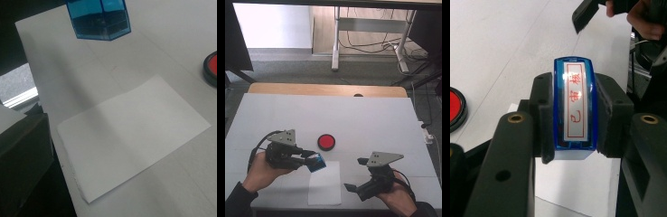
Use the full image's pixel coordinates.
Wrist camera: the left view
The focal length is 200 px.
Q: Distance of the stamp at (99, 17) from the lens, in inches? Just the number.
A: 5.6
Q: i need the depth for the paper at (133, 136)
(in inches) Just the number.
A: 8.6
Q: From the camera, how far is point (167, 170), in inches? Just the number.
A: 7.3
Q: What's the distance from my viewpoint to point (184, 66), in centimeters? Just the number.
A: 26.7
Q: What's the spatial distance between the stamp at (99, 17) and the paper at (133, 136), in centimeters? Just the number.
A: 12.8
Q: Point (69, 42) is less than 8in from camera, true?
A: Nope.
